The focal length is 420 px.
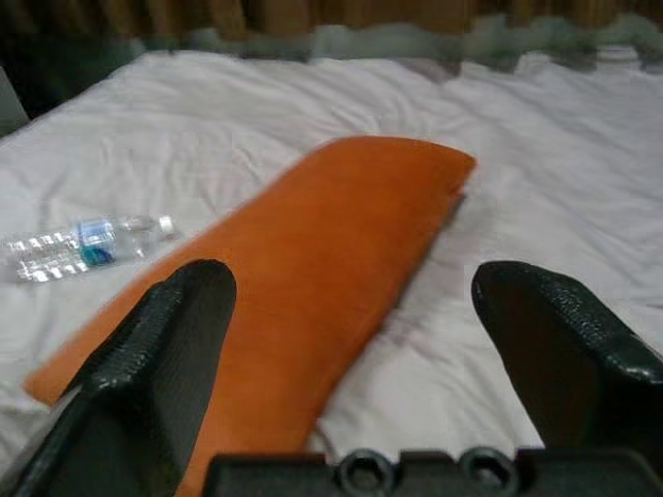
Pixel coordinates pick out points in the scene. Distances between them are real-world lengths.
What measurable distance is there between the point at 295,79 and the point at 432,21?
31.1 cm

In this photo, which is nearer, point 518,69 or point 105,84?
point 518,69

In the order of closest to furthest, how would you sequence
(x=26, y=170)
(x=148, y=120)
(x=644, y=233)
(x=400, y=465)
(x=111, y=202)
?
(x=400, y=465) < (x=644, y=233) < (x=111, y=202) < (x=26, y=170) < (x=148, y=120)

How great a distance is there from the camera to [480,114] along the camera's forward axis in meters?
0.76

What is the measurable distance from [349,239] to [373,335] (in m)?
0.10

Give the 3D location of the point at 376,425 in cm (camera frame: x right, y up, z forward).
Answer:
(3.6, -14.5, 34.2)

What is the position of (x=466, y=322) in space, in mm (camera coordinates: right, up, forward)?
(130, -74, 409)

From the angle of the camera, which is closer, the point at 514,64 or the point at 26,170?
the point at 26,170

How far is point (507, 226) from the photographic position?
523mm

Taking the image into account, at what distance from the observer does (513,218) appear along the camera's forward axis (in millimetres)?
534

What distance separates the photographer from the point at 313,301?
0.32 metres

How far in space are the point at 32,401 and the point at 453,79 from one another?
34.57 inches

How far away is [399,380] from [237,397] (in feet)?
0.52

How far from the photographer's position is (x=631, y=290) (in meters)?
0.42

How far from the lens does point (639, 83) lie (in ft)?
2.62

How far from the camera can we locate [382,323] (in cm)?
42.2

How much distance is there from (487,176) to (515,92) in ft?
1.01

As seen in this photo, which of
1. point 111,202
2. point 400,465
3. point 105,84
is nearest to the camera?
point 400,465

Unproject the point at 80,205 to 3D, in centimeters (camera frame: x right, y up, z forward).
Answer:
(-37.6, 6.1, 62.5)

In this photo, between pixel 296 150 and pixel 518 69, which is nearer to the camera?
pixel 296 150

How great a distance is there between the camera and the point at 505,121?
2.412 feet

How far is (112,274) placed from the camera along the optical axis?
1.659ft

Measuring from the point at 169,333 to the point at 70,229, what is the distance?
0.61 meters
